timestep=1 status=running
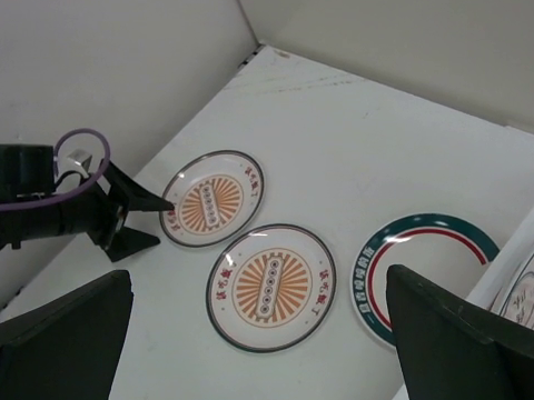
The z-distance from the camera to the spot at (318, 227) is 60 centimetres.
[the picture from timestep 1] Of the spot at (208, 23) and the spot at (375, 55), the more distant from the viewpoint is the spot at (208, 23).
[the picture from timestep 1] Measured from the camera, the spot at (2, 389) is 8 centimetres away.
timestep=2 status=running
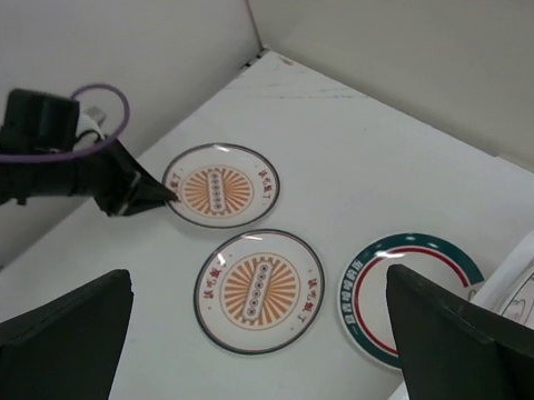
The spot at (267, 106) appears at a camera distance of 79 centimetres.
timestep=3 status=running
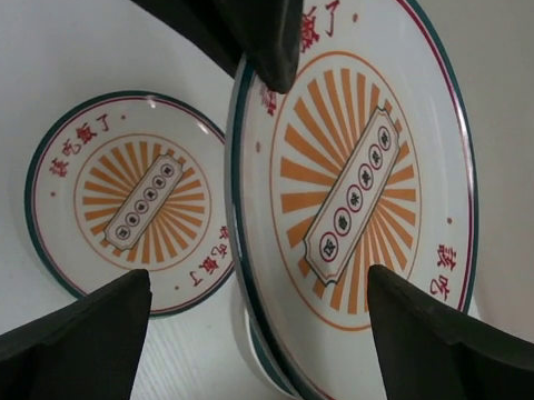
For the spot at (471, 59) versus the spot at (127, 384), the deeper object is the spot at (471, 59).
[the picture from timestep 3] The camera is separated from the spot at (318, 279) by 14 centimetres.
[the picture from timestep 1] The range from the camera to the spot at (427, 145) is 62 centimetres.
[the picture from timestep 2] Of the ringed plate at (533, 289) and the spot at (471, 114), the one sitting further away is the spot at (471, 114).
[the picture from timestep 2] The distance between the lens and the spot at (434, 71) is 61 centimetres.
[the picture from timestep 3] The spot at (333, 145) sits 15 centimetres from the camera.
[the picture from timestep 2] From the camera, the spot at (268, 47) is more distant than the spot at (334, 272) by 32 centimetres.
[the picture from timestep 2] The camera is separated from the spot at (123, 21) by 72 centimetres.
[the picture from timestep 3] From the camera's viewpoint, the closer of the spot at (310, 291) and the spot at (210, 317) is the spot at (310, 291).
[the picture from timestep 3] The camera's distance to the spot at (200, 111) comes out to 38 centimetres.
